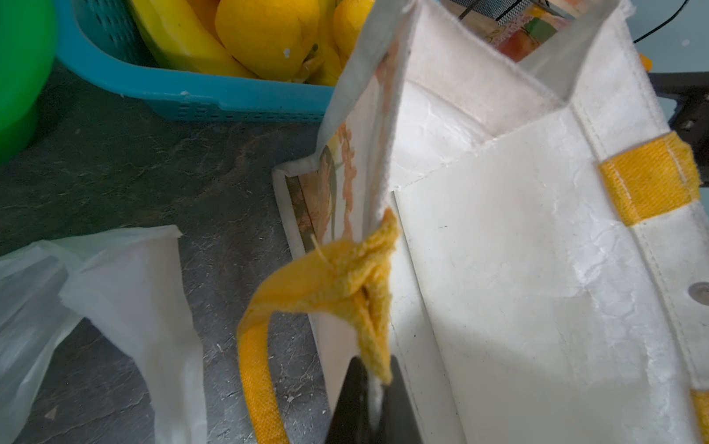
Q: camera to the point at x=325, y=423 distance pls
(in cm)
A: Roughly 25.5 cm.
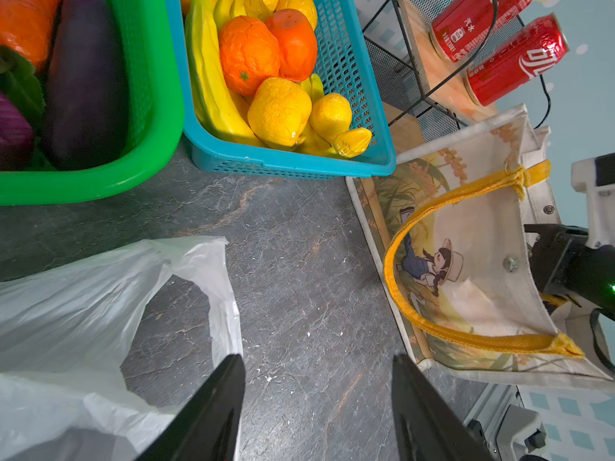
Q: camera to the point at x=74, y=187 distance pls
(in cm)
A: Roughly 13.9 cm.
